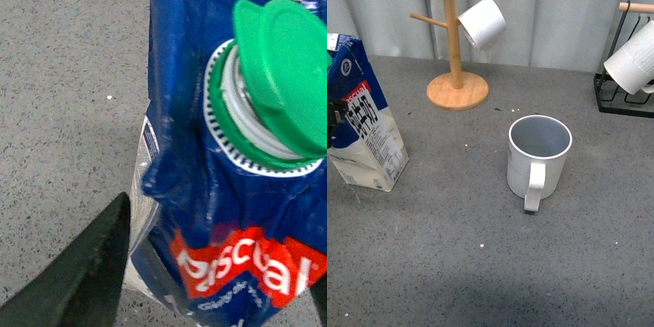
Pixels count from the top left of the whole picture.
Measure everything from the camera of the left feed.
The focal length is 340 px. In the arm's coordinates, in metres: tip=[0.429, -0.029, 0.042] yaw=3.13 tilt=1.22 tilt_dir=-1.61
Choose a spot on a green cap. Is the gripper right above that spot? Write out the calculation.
Green cap: pixel (296, 84)
Spot straight below the gripper: (207, 215)
Gap right in the image ≈ 0.007 m
Gap up in the image ≈ -0.001 m
Image right, in the arm's axes = (cos(yaw), sin(yaw)) = (cos(3.13), sin(3.13)) = (-1.000, 0.012)
Image up, in the arm's axes = (-sin(yaw), cos(yaw)) = (-0.012, -1.000)
Move = gap right · image right + gap up · image up = 0.007 · (-1.000, 0.012) + (-0.001) · (-0.012, -1.000) = (-0.007, 0.001) m
New position = tip + move = (0.429, -0.029) + (-0.007, 0.001) = (0.422, -0.028) m
Distance to move = √((-0.007)² + 0.001²) = 0.007 m
Lined up (within 0.02 m)? 0.007 < 0.02, so yes
